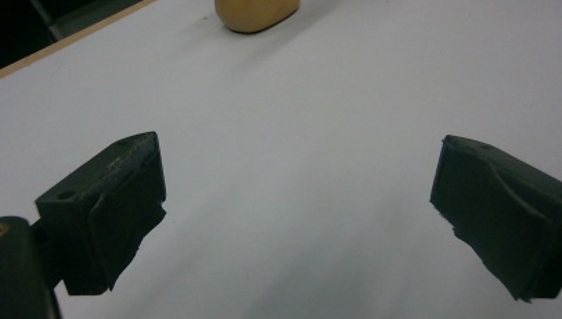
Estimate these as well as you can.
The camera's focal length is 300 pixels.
Work out how far pixel (550, 53) is from pixel (476, 43). Report lengths in inches. Digits only.
1.7
I'm trying to figure out if pixel (69, 214) or pixel (295, 293) is closer to the camera. Which?
pixel (69, 214)
How distant is pixel (89, 79) from pixel (69, 214)? Report lengths in inches. Digits only.
10.8
